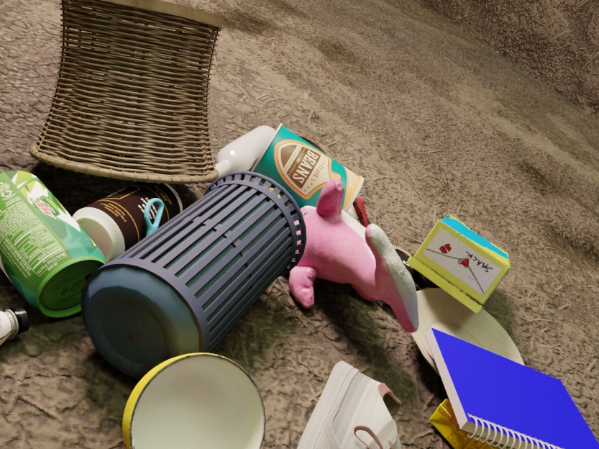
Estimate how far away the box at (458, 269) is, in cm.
96.5
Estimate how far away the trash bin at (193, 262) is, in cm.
68.7
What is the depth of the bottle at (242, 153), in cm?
101.6
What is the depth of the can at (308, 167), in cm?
96.8
